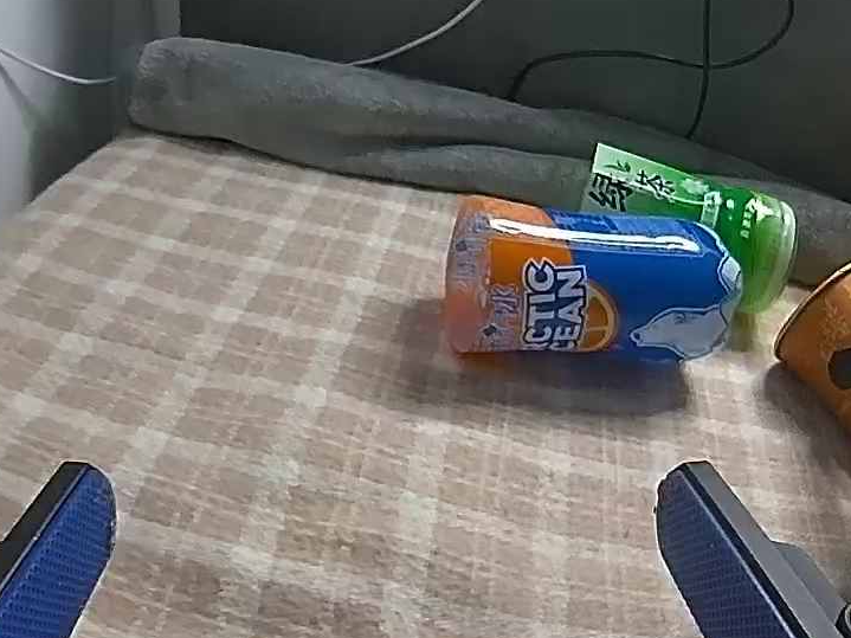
Taking x to grow rightward, would the offset dx = x_object - x_centre for the green bottle located at column 752, row 225 be positive or negative?
(1) positive (2) negative

1

Which direction, left or right, in the image should the orange cup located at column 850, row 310 be carried to place it onto the blue-orange bottle located at column 534, row 278?
(1) left (2) right

1

If air were blown at the green bottle located at column 752, row 225 from the outside inward toward the photo's middle, which way would the green bottle located at column 752, row 225 be pushed, left or right?
(1) right (2) left

2

Which side of the blue-orange bottle located at column 534, row 278, left or right, should a spoon go if it must sit between the blue-orange bottle located at column 534, row 278 and the orange cup in the picture?
(1) left (2) right

2

